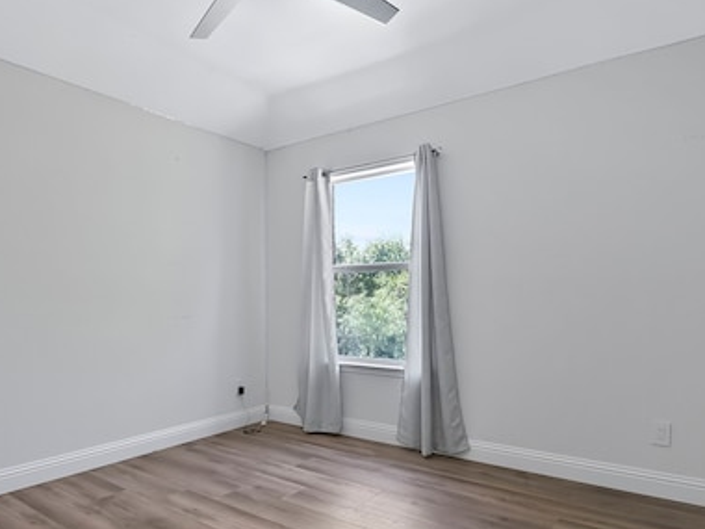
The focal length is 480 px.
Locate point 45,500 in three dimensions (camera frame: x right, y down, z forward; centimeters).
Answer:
(-170, 130, 242)

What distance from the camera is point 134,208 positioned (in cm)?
333

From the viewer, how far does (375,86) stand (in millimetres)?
3659

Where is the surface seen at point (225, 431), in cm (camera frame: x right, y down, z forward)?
(-108, 140, 387)

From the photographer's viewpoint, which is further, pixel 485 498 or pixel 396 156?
pixel 396 156

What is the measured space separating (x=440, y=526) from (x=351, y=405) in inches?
64.4

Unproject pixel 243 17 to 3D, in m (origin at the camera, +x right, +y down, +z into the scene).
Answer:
(-0.67, -1.46, 2.92)

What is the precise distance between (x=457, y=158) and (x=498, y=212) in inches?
19.2

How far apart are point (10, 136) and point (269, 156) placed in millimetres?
2218

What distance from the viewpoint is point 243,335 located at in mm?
4173

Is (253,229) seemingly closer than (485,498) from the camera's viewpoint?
No

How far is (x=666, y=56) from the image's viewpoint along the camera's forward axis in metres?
2.92

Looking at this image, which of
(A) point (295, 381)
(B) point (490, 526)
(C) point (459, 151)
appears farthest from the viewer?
(A) point (295, 381)

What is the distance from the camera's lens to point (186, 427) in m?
3.55

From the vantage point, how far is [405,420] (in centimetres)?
350

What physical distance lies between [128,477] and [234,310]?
1642 mm

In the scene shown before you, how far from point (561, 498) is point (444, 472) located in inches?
26.2

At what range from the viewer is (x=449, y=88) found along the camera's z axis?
3484 mm

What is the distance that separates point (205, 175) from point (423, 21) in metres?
1.98

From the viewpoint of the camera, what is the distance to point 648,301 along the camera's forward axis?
2868 millimetres

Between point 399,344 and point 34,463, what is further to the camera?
point 399,344

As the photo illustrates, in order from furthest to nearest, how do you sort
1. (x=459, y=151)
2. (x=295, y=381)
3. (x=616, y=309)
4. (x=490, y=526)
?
(x=295, y=381), (x=459, y=151), (x=616, y=309), (x=490, y=526)

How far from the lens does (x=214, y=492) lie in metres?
2.60
